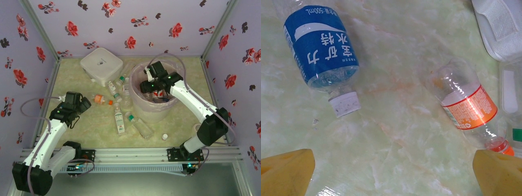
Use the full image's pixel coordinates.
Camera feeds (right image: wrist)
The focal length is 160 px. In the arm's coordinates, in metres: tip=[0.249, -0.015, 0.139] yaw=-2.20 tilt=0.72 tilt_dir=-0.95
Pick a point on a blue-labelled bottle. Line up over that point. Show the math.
Blue-labelled bottle: pixel (322, 45)
Where the gripper would land: (368, 134)
Gap right in the image ≈ -0.056 m
Gap up in the image ≈ 0.088 m
Image right, in the arm's axes = (cos(yaw), sin(yaw)) = (cos(-2.20), sin(-2.20)) = (-0.589, -0.808)
Image up, in the arm's axes = (-sin(yaw), cos(yaw)) = (0.808, -0.589)
Move = gap right * image right + gap up * image up = -0.056 * (-0.589, -0.808) + 0.088 * (0.808, -0.589) = (0.104, -0.007) m
Target = tip + move = (0.249, -0.015) + (0.104, -0.007) = (0.353, -0.022) m
Distance to move = sqrt(0.104^2 + (-0.007)^2) = 0.104 m
Lined up to begin with (within 0.02 m)? 0.104 >= 0.02, so no
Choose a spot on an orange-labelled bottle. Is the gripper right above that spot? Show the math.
Orange-labelled bottle: pixel (467, 108)
Where the gripper would land: (368, 134)
Gap right in the image ≈ 0.111 m
Gap up in the image ≈ 0.036 m
Image right, in the arm's axes = (cos(yaw), sin(yaw)) = (cos(-2.20), sin(-2.20)) = (-0.589, -0.808)
Image up, in the arm's axes = (-sin(yaw), cos(yaw)) = (0.808, -0.589)
Move = gap right * image right + gap up * image up = 0.111 * (-0.589, -0.808) + 0.036 * (0.808, -0.589) = (-0.036, -0.111) m
Target = tip + move = (0.249, -0.015) + (-0.036, -0.111) = (0.213, -0.126) m
Distance to move = sqrt((-0.036)^2 + (-0.111)^2) = 0.117 m
Lined up (within 0.02 m)? 0.117 >= 0.02, so no
